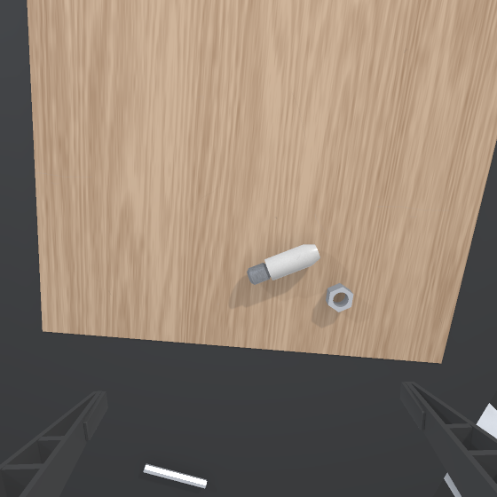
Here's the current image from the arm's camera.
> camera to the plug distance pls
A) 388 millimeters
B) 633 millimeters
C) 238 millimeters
C
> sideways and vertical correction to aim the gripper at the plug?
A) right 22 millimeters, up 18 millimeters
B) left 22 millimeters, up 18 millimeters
A
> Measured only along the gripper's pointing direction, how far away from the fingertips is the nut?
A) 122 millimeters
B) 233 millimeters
A
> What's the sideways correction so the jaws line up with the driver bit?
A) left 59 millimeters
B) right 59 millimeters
A
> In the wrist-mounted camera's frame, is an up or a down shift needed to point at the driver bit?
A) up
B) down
B
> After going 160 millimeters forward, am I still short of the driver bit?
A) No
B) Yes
A
